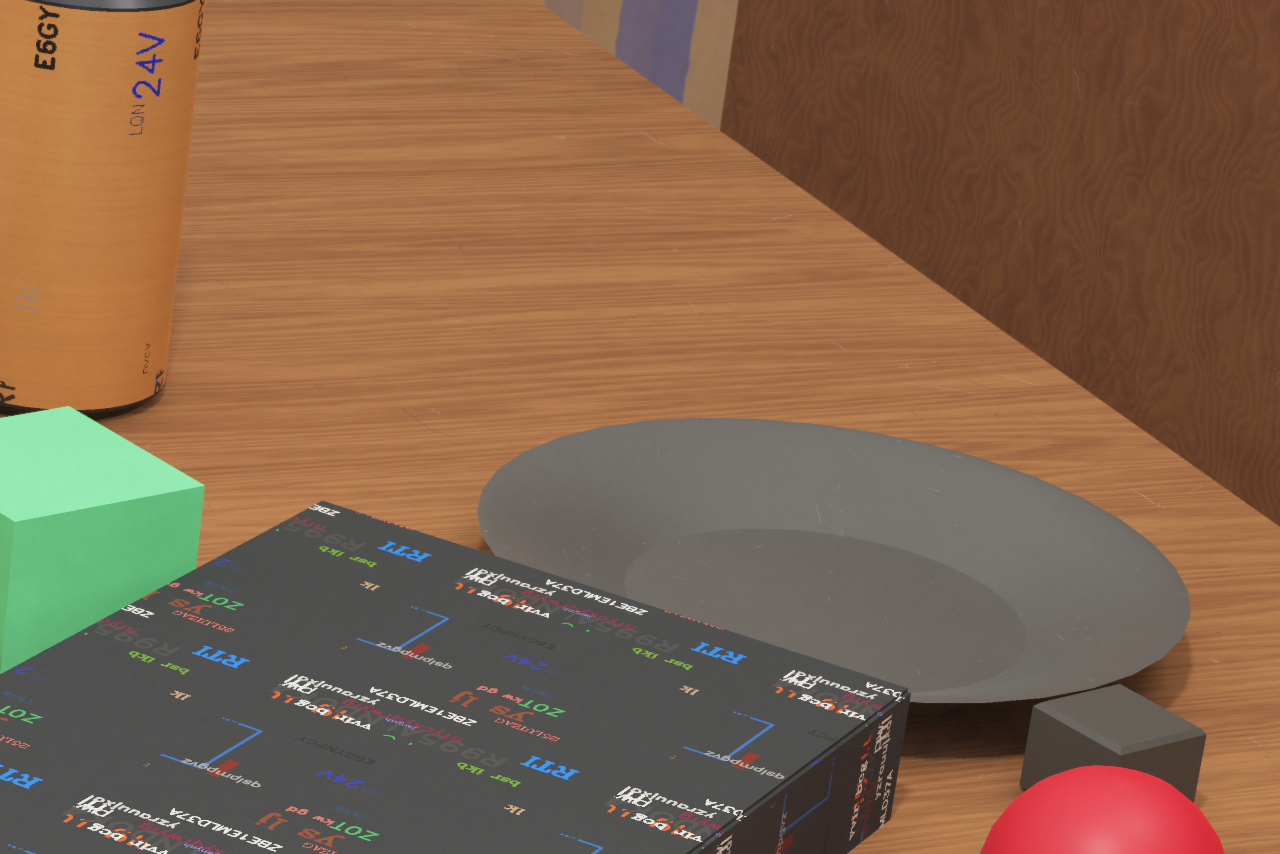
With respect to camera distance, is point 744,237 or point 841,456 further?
point 744,237

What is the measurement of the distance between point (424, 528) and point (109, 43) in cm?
15.2

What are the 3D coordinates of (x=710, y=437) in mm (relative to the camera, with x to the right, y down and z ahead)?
(19, 3, 1394)

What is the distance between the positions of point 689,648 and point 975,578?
16.5 centimetres

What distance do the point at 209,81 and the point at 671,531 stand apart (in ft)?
1.281

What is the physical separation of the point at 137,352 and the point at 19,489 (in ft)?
0.649

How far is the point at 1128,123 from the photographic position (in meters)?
1.773

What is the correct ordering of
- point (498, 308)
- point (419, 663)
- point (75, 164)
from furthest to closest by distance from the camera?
1. point (498, 308)
2. point (75, 164)
3. point (419, 663)

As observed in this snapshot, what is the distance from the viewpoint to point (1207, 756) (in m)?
1.280

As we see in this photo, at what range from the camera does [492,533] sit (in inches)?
51.26

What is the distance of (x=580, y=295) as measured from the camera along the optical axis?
5.057ft

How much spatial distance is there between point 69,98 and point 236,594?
19.9cm

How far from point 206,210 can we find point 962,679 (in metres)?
0.371

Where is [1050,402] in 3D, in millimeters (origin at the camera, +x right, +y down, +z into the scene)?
(120, -7, 1508)

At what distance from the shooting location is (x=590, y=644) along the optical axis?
1.208 metres

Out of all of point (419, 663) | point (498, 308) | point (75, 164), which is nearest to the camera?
point (419, 663)

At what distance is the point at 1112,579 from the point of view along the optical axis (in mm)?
1343

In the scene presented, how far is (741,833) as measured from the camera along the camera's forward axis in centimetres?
113.2

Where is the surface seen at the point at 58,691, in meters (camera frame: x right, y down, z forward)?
(-0.129, 0.059, 1.143)

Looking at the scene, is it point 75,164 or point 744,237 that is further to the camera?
point 744,237

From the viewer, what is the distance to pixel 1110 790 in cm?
111.4

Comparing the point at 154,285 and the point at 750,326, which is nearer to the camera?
the point at 154,285

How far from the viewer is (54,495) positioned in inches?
47.04
